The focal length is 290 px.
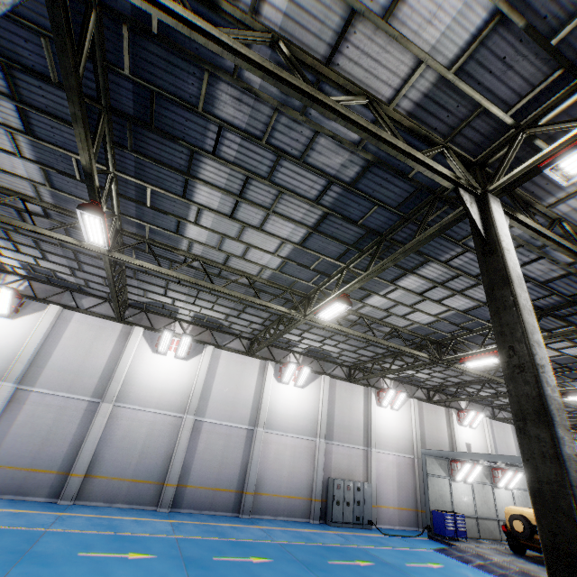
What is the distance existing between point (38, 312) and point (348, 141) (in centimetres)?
1668

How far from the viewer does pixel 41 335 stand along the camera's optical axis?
549 inches

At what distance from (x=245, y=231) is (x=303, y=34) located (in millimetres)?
5408

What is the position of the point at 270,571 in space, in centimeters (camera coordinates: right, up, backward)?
(-53, -858, -876)

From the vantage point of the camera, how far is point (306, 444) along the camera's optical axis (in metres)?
17.5

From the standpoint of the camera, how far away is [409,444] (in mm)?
20516

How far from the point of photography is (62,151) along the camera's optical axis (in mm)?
7484

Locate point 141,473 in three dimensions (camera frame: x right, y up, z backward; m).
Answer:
(-6.98, -8.77, -13.66)

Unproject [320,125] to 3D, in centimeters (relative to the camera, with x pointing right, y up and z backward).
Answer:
(67, 339, -601)

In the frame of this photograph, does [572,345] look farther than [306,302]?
Yes

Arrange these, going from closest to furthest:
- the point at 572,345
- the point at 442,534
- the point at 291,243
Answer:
the point at 291,243 → the point at 572,345 → the point at 442,534

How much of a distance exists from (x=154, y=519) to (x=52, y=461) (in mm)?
5194

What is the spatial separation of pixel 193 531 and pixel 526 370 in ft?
43.0

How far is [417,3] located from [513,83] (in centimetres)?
218

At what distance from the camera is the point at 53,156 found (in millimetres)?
7750

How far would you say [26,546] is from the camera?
783 cm

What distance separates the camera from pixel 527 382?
3875mm

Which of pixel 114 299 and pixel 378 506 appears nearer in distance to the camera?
pixel 114 299

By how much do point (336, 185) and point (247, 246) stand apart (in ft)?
13.1

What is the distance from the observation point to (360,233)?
873cm

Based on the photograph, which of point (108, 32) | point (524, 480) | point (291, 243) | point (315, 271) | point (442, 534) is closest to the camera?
point (108, 32)

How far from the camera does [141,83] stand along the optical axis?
5.72 m

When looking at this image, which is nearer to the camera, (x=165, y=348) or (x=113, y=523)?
(x=113, y=523)
